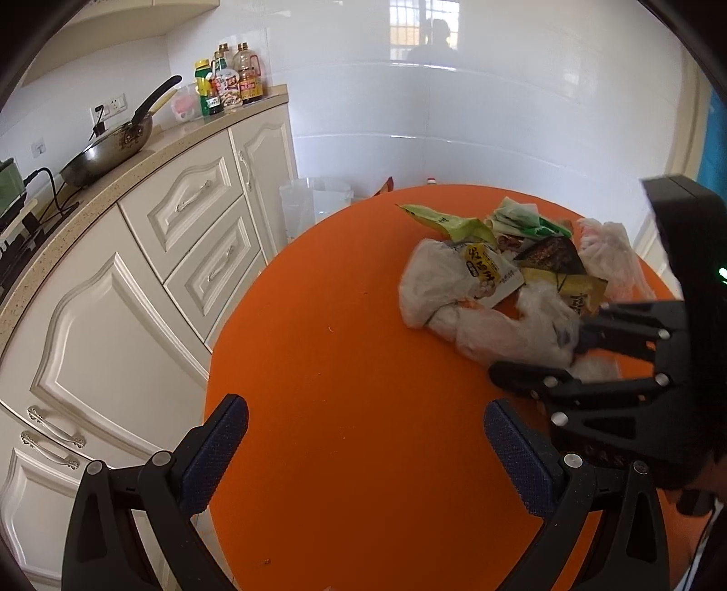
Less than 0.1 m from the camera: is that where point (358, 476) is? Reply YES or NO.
NO
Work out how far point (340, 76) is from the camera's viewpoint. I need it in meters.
0.818 m
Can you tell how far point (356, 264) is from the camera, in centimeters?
32.8 cm
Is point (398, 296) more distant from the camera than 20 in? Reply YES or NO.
NO
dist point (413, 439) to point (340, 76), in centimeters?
117.0 cm
